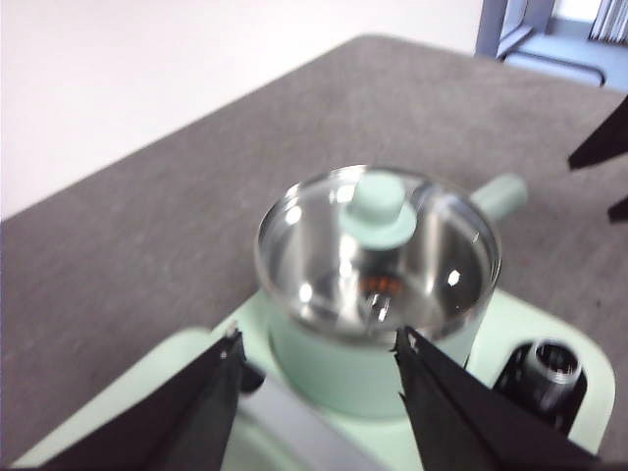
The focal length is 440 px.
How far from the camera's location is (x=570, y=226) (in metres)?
0.509

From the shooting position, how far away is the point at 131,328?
42.7 centimetres

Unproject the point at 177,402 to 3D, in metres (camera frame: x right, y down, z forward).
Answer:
(-0.027, 0.031, 0.084)

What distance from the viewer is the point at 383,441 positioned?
0.942ft

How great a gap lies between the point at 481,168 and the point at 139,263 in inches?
17.51

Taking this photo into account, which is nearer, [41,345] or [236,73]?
[41,345]

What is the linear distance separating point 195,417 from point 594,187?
0.602 m

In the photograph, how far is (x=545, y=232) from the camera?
0.504 meters

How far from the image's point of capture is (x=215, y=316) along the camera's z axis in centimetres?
43.4

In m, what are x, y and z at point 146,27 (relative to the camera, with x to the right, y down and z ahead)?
(-0.232, -0.276, 0.594)

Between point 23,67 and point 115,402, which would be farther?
point 23,67

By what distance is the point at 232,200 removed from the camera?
0.567m

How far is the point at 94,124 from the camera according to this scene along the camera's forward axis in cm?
59.4

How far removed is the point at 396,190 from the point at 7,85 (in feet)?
1.569

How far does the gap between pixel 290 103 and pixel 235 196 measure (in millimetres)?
260

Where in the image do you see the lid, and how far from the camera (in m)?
[382,208], 0.261 m

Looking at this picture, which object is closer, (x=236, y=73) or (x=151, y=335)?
(x=151, y=335)

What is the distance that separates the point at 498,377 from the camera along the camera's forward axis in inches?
12.44
